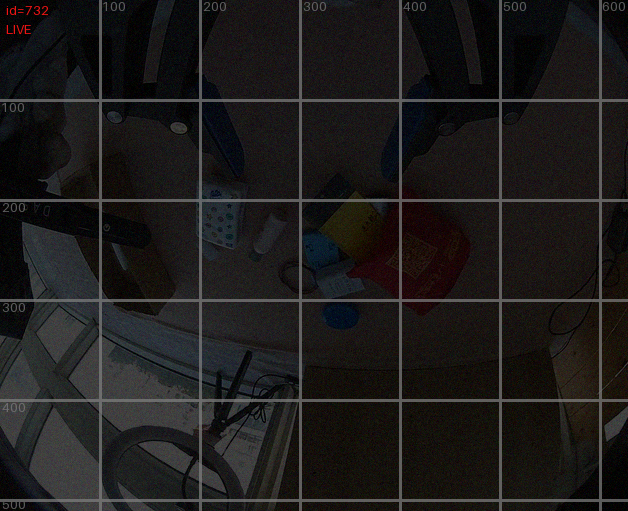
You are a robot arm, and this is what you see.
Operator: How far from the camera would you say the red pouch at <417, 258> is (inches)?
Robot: 7.9
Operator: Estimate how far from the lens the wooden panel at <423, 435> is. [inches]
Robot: 10.7
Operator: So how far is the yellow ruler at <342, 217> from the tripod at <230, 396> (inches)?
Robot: 15.8
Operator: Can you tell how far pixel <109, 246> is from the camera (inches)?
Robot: 14.0
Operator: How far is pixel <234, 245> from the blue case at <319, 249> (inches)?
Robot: 3.8
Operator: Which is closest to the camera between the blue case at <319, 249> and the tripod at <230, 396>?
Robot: blue case
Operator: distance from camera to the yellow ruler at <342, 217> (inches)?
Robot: 8.6
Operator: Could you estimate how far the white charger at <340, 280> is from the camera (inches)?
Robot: 10.1
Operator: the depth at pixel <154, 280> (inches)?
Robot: 12.5
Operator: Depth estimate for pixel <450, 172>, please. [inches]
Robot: 7.9
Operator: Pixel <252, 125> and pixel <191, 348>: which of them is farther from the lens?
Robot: pixel <191, 348>
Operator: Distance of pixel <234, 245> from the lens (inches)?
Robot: 10.3
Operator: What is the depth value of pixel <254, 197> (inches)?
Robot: 10.0
